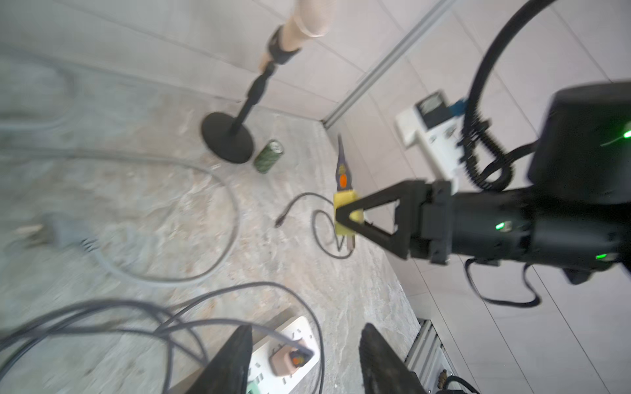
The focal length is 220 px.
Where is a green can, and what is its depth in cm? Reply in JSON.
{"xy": [268, 156], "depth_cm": 45.8}
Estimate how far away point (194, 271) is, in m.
0.322
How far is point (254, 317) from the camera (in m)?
0.352
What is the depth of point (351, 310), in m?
0.497
